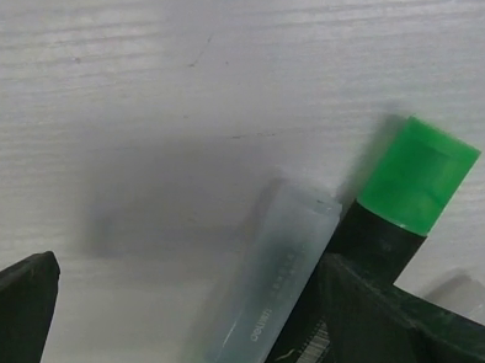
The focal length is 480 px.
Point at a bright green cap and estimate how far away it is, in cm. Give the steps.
Position in the image: (426, 165)
Endpoints: (388, 220), (445, 134)
Apparent size = √((445 - 388)² + (220 - 134)²) = 103 px
Actual size ≈ 3.1 cm
Depth = focal length · actual size / apparent size = 480 · 3.1 / 103 = 14.4 cm
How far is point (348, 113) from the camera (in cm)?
15.8
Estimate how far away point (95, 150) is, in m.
0.162
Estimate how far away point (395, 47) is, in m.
0.151
